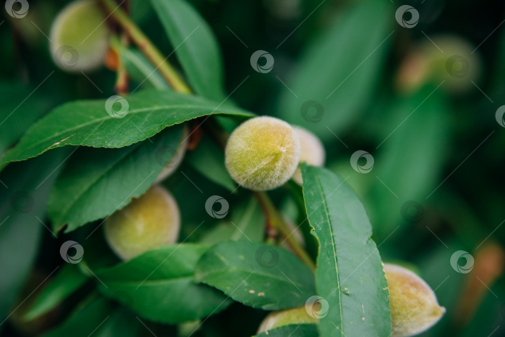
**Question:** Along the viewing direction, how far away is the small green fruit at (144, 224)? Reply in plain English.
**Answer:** In camera coordinates, the small green fruit at (144, 224) has a depth of 213 millimeters.

